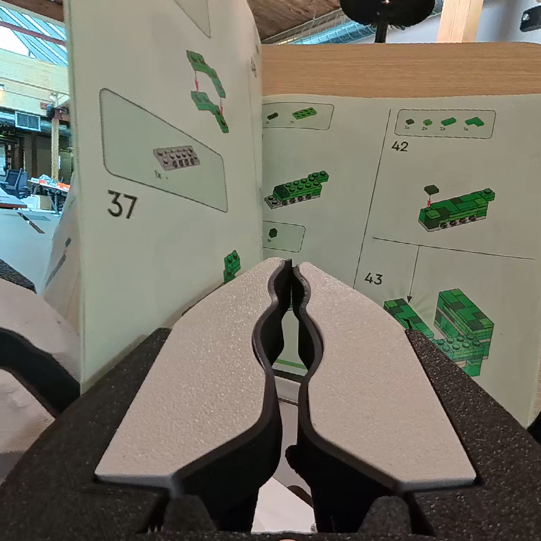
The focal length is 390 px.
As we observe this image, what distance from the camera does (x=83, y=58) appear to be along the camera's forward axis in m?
0.093

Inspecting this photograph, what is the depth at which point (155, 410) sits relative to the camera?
0.242 feet

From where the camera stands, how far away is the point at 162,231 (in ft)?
0.357

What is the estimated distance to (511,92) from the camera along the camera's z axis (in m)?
0.221

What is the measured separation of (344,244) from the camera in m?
0.226

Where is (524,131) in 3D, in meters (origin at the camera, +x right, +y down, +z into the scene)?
(0.140, -0.075, 0.214)

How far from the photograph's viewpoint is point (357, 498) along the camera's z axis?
6.6 centimetres

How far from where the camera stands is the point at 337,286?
0.359 feet

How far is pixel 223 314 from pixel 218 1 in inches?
5.04

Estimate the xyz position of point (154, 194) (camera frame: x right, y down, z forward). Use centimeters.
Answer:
(-3.0, -2.0, 10.7)

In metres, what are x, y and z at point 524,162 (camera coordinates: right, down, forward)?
(0.138, -0.057, 0.210)

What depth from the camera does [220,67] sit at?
0.497 feet

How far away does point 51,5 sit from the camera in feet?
17.291
